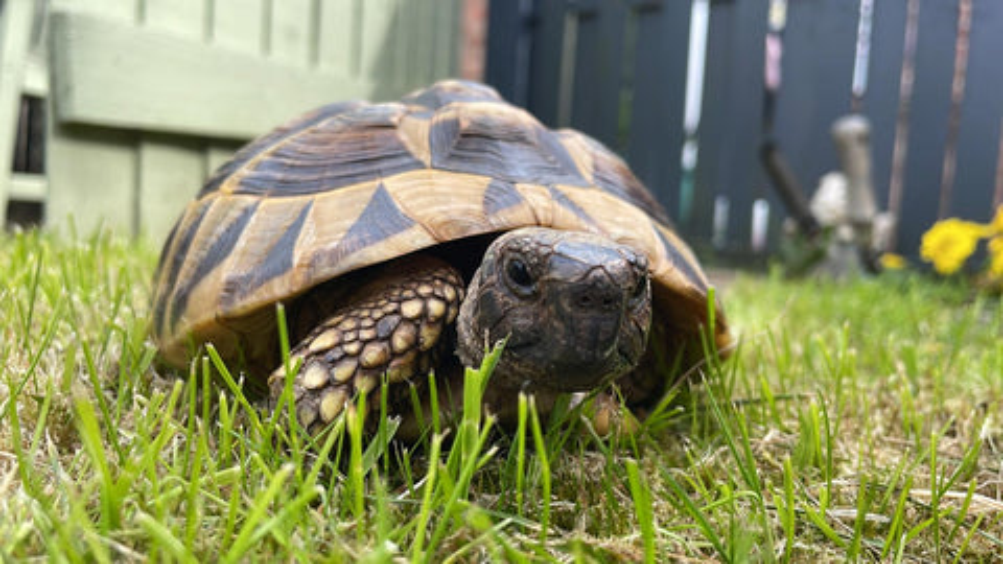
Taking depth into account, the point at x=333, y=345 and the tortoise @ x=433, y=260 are 0.03 m apart.
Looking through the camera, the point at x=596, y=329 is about 0.20 m away.
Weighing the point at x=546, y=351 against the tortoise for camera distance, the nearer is the point at x=546, y=351.
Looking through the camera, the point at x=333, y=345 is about 0.23 m away.
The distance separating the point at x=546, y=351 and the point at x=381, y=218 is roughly 0.06 m.
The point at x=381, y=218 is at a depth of 0.24 m.
